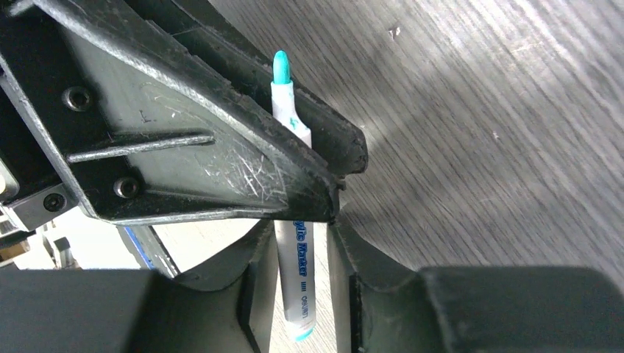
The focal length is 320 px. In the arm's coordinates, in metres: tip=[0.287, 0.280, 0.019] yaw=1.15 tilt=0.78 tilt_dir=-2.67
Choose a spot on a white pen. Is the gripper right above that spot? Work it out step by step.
White pen: pixel (298, 272)
Going straight down, the gripper lands at: (314, 210)
Offset right in the picture ≈ 0.021 m (measured parallel to the ground, though from here the point appears left of the landing spot)
Offset up in the picture ≈ -0.001 m
Picture right, in the arm's axes = (cos(yaw), sin(yaw)) = (cos(1.15), sin(1.15)) = (0.408, 0.913)
Picture up, in the arm's axes = (-sin(yaw), cos(yaw)) = (-0.913, 0.408)
Move = offset right × picture right + offset up × picture up = 0.021 × (0.408, 0.913) + (-0.001) × (-0.913, 0.408) = (0.009, 0.019) m
Target = tip + move = (0.287, 0.280) + (0.009, 0.019) = (0.296, 0.299) m
Length of the move = √(0.009² + 0.019²) = 0.021 m
Lined up (within 0.02 m)? 0.021 ≥ 0.02, so no
